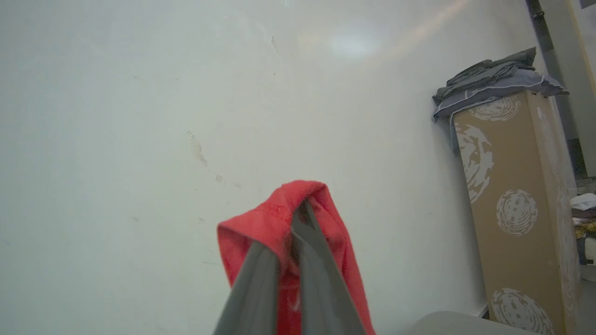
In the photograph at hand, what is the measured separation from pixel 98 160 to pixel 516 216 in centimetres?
123.7

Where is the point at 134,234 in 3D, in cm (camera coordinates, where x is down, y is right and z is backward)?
(11.0, -31.7, -43.7)

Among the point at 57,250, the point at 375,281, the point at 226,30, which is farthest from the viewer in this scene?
the point at 375,281

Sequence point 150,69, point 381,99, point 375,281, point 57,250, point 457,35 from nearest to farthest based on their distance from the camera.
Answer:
1. point 57,250
2. point 150,69
3. point 375,281
4. point 381,99
5. point 457,35

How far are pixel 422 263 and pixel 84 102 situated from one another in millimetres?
1059

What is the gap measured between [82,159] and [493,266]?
134.4 centimetres

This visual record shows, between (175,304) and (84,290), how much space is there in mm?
160

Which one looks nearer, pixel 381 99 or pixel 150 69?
pixel 150 69

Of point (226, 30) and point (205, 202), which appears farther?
point (226, 30)

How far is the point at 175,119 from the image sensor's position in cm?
49.7

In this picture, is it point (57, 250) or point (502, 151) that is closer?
point (57, 250)

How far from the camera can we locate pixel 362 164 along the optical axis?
73.2cm

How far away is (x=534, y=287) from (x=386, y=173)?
70.3cm

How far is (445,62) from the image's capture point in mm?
1058

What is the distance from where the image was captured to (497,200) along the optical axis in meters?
0.830

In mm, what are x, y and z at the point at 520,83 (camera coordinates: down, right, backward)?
(-319, 752, -728)

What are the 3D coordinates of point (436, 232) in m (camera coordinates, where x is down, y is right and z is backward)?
(0.214, 0.543, -0.878)

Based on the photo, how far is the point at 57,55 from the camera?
0.410 metres

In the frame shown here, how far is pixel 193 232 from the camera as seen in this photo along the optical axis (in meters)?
0.486

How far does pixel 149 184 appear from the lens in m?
0.459

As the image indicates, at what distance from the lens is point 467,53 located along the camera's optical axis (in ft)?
3.867

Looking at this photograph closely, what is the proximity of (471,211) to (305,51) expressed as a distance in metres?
0.982

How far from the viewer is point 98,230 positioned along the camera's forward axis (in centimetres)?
41.1
